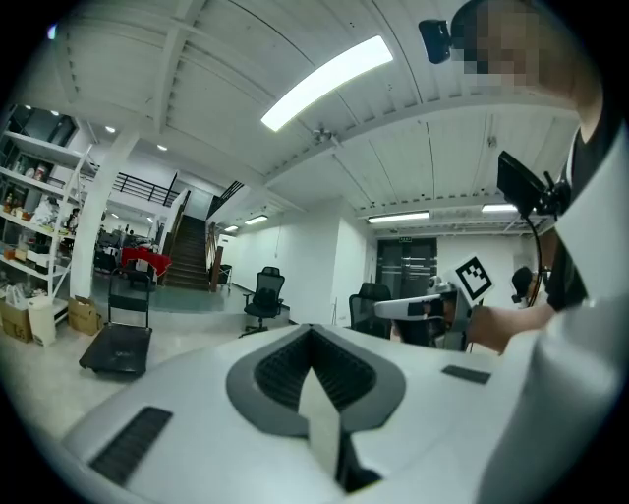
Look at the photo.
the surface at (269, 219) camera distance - 4.57 metres
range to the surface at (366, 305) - 1.41 metres
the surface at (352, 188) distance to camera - 2.65 metres
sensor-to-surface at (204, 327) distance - 1.87 metres
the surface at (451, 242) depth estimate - 3.31 metres
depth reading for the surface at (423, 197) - 2.39 metres
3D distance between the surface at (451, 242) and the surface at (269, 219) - 5.54 metres
